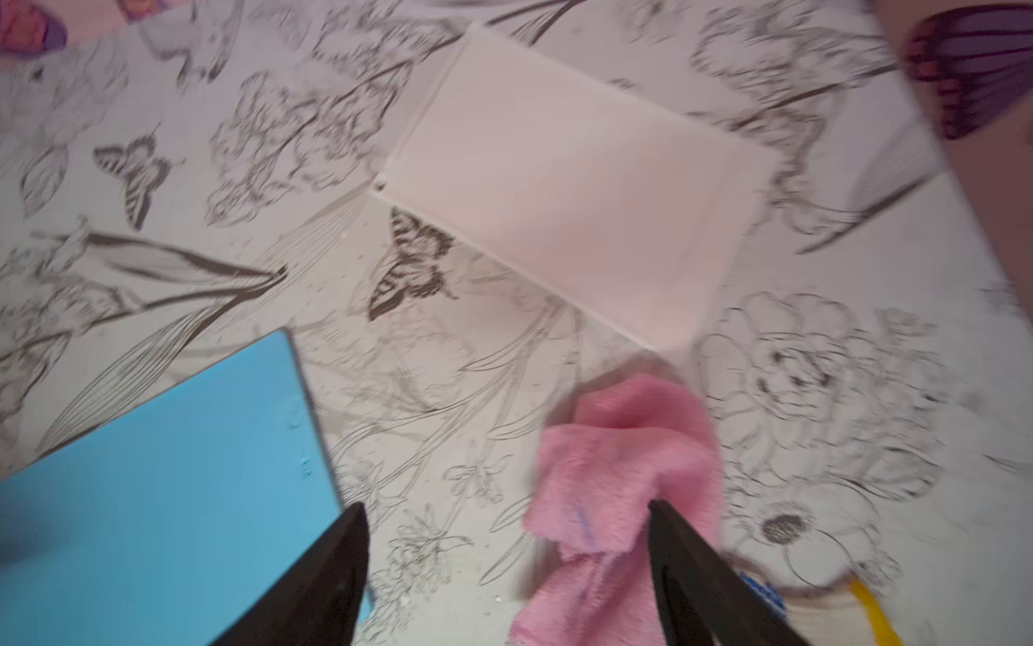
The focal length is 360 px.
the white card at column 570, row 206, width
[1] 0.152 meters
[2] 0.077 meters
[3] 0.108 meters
[1] 0.152 meters
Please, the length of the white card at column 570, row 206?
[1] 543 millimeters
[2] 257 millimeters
[2] 257 millimeters
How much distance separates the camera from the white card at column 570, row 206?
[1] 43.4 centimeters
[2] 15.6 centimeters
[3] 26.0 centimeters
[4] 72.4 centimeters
[3] 26.0 centimeters
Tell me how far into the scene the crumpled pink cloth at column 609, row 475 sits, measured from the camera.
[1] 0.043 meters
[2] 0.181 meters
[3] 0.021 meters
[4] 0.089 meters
[2] 0.181 meters
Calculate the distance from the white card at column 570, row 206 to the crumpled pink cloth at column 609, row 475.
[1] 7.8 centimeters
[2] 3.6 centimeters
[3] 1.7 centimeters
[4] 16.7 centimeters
[4] 16.7 centimeters
